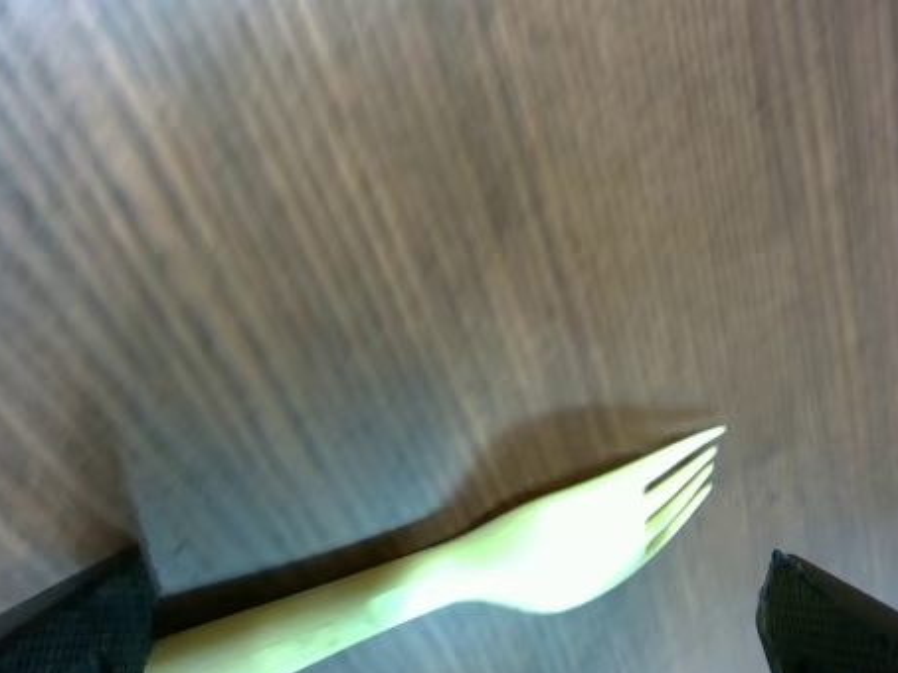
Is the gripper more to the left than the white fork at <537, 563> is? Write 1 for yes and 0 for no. 1
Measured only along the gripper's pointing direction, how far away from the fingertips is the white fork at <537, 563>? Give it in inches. The white fork at <537, 563>: 0.7 inches.
